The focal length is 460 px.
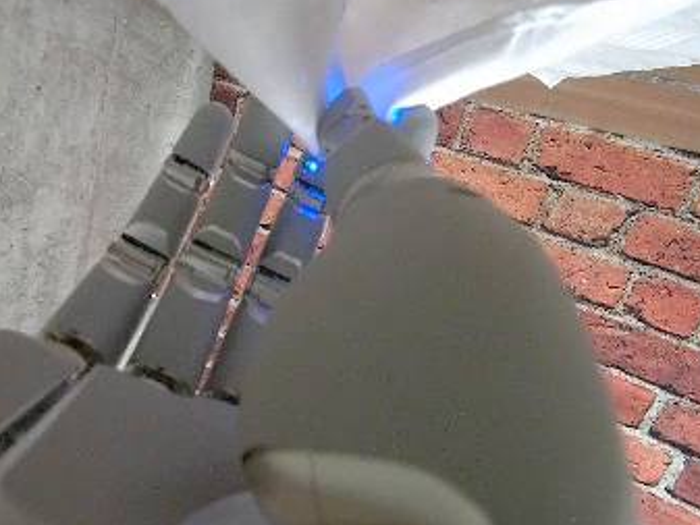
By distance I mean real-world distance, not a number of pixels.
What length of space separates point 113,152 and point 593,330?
2.522 ft

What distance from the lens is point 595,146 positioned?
2.294 ft

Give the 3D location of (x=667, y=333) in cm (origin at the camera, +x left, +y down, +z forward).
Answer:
(-41.8, 9.1, 70.8)

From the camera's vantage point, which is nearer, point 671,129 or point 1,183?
point 1,183

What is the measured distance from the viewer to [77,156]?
2.097 ft

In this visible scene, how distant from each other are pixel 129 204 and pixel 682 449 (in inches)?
36.08

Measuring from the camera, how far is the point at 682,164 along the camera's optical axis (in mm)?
685

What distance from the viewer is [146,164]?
80.2 centimetres

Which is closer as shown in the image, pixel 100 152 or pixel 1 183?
pixel 1 183

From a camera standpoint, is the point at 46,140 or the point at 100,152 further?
the point at 100,152

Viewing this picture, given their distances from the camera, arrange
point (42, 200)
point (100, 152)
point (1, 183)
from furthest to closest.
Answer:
point (100, 152) → point (42, 200) → point (1, 183)

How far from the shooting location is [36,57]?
53.0 cm

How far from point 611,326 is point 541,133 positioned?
26.8 cm

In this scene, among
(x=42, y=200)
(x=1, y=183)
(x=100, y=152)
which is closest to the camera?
(x=1, y=183)

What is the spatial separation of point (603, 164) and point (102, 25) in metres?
0.711

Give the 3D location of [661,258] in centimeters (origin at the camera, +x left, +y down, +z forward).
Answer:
(-40.2, -0.2, 70.0)

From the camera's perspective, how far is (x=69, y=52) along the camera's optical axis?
1.893 ft

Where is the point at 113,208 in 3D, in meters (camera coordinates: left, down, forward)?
(0.411, -0.087, 0.747)

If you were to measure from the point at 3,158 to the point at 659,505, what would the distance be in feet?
3.285

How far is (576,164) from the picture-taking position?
27.78 inches

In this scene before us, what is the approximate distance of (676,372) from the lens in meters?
0.711

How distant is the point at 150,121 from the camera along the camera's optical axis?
77.7cm

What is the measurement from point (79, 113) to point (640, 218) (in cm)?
78.5
